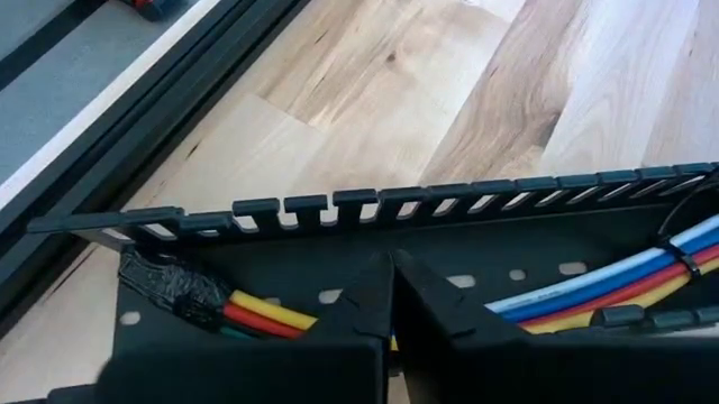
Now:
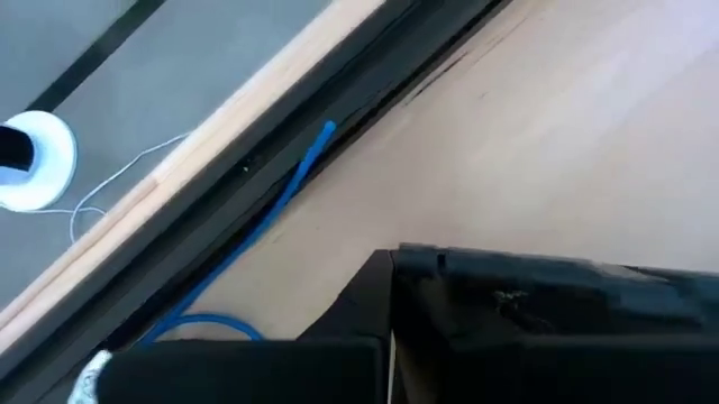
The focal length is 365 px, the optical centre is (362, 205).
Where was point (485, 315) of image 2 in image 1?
on the gripper
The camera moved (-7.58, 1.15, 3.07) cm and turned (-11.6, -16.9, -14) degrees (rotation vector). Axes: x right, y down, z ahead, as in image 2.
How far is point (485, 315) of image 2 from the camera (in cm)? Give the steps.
In image 1: it moves with the camera, so can't triangulate
Depth by eye: about 6.7 cm
